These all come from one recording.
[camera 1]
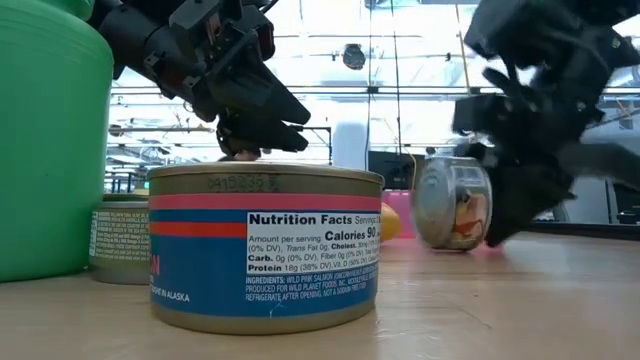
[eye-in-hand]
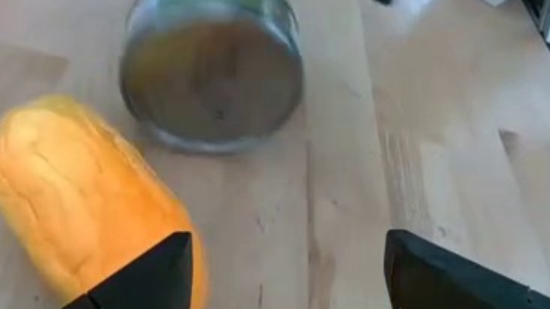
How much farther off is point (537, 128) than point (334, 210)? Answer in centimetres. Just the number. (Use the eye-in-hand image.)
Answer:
10.5
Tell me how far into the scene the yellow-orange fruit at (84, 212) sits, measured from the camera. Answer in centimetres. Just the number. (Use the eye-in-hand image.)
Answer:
15.8
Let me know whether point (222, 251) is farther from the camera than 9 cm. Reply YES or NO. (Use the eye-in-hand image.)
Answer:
YES
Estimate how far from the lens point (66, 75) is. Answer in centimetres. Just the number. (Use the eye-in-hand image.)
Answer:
25.5
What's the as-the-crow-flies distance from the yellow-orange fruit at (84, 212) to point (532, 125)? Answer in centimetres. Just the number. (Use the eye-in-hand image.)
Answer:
31.8
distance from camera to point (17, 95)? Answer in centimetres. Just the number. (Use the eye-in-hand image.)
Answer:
23.7
